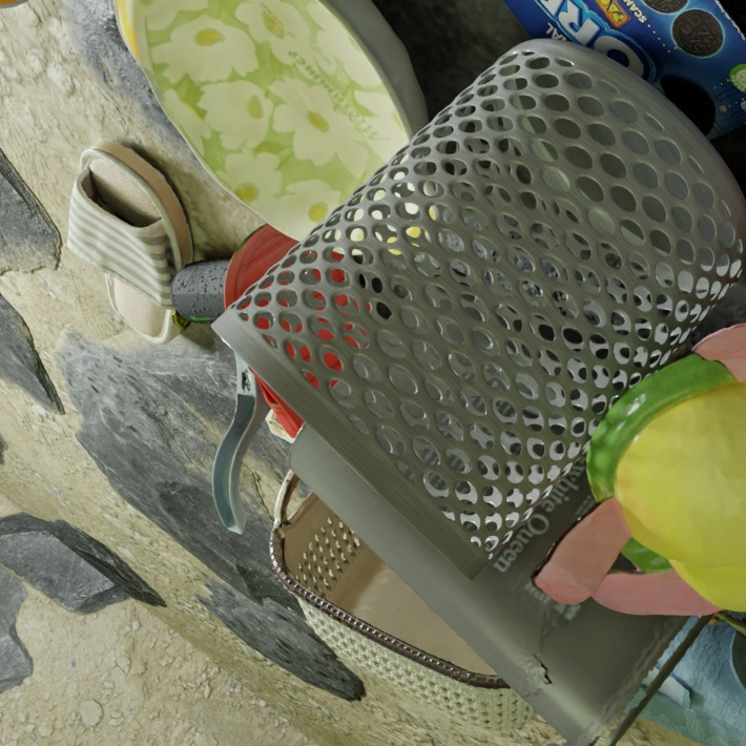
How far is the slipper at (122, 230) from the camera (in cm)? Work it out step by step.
Edges: (73, 183), (182, 328)
Actual size across the line of sight ≈ 16.2 cm
Size in the image = sqrt((182 - 73)^2 + (328 - 183)^2) = 181 px
Focal length ≈ 960 px
Depth = focal length * actual size / size in the image = 960 * 16.2 / 181 = 85.9 cm
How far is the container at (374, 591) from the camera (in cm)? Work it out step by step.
Edges: (277, 491), (518, 728)
Actual size across the line of sight ≈ 26.0 cm
Size in the image = sqrt((518 - 277)^2 + (728 - 491)^2) = 338 px
Depth = focal length * actual size / size in the image = 960 * 26.0 / 338 = 73.8 cm
